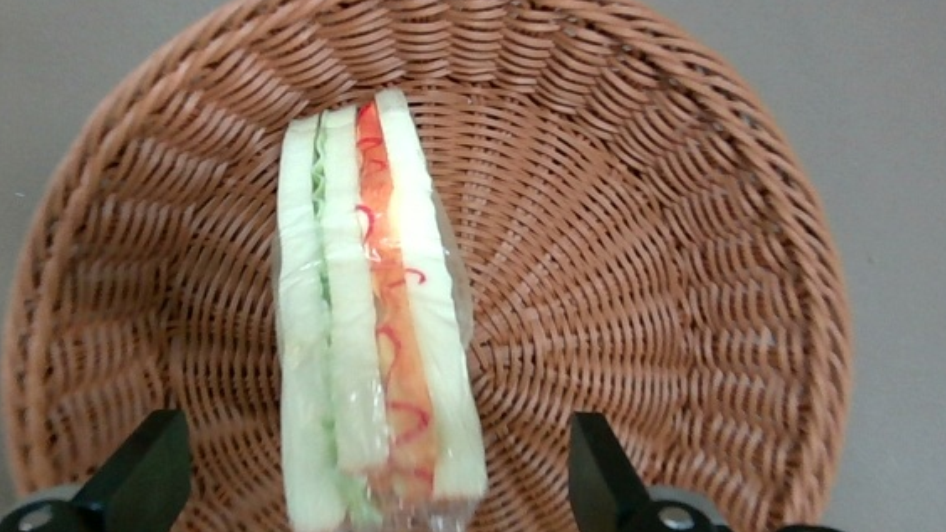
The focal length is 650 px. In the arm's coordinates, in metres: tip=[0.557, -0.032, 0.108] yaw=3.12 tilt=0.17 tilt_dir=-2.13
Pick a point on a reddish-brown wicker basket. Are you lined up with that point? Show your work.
Reddish-brown wicker basket: at (680, 239)
Spot straight below the gripper: (384, 423)
Gap right in the picture ≈ 0.125 m
Gap up in the picture ≈ 0.040 m
Picture right, in the arm's axes = (cos(yaw), sin(yaw)) = (cos(3.12), sin(3.12)) = (-1.000, 0.022)
Picture up, in the arm's axes = (-sin(yaw), cos(yaw)) = (-0.022, -1.000)
Move = gap right · picture right + gap up · picture up = 0.125 · (-1.000, 0.022) + 0.040 · (-0.022, -1.000) = (-0.126, -0.037) m
Target = tip + move = (0.557, -0.032) + (-0.126, -0.037) = (0.431, -0.069) m
Distance to move = √((-0.126)² + (-0.037)²) = 0.131 m
Lined up (within 0.02 m)? 0.131 ≥ 0.02, so no
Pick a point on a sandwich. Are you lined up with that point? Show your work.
Sandwich: at (376, 323)
Spot straight below the gripper: (384, 423)
Gap right in the picture ≈ -0.001 m
Gap up in the picture ≈ 0.023 m
Picture right, in the arm's axes = (cos(yaw), sin(yaw)) = (cos(3.12), sin(3.12)) = (-1.000, 0.022)
Picture up, in the arm's axes = (-sin(yaw), cos(yaw)) = (-0.022, -1.000)
Move = gap right · picture right + gap up · picture up = -0.001 · (-1.000, 0.022) + 0.023 · (-0.022, -1.000) = (0.000, -0.023) m
Target = tip + move = (0.557, -0.032) + (0.000, -0.023) = (0.557, -0.055) m
Distance to move = √(0.000² + (-0.023)²) = 0.023 m
Lined up (within 0.02 m)? 0.023 ≥ 0.02, so no
